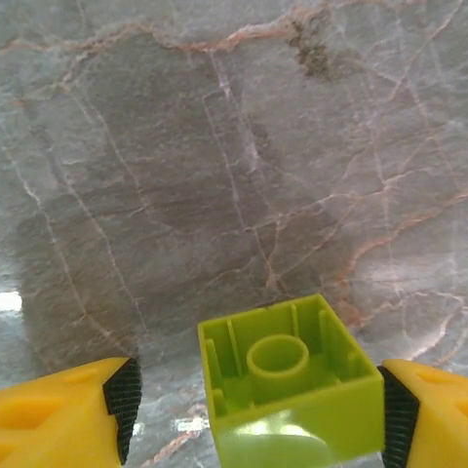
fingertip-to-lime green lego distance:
0.02 meters
